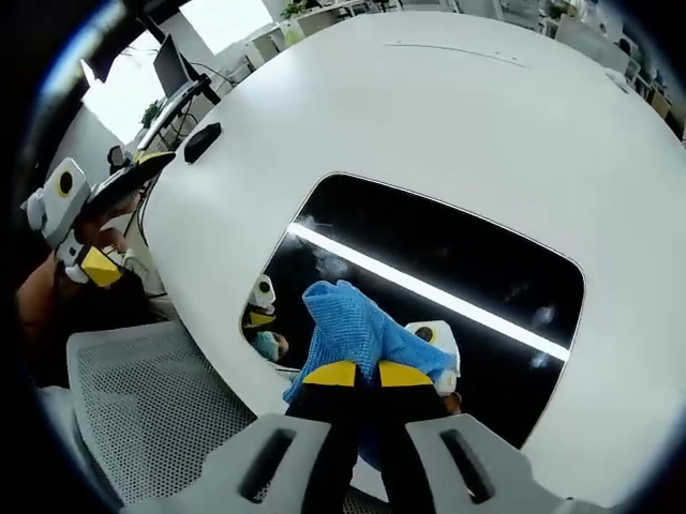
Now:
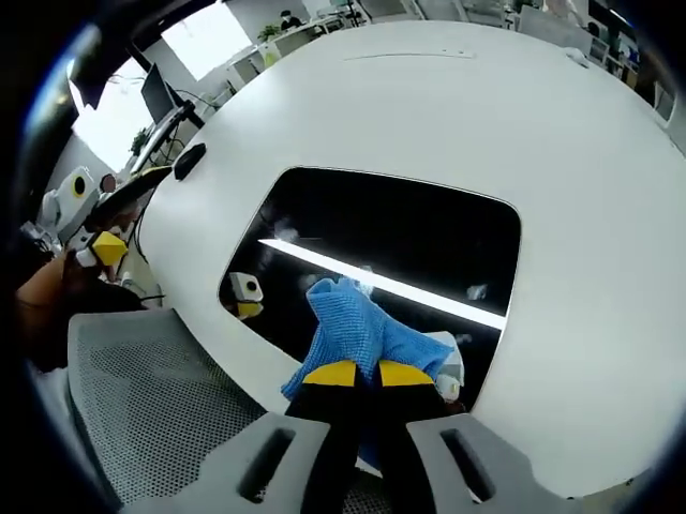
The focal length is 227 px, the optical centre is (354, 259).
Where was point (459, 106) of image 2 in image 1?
[520, 123]
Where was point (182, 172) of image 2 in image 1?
[193, 154]
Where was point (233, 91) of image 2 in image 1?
[251, 68]
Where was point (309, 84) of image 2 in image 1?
[342, 67]
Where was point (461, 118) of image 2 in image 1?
[524, 139]
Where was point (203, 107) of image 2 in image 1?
[219, 82]
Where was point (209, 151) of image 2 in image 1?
[224, 133]
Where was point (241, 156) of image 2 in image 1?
[262, 143]
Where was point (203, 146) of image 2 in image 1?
[218, 126]
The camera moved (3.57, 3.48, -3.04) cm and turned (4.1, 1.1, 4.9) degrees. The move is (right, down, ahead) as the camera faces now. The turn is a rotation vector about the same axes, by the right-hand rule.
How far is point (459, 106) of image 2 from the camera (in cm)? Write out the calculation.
Same point in image 1: (520, 123)
Lens distortion: too large to triangulate
Estimated depth ≈ 20.0 cm
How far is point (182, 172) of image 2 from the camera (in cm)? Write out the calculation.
Same point in image 1: (193, 154)
Lens distortion: too large to triangulate
Estimated depth ≈ 36.6 cm
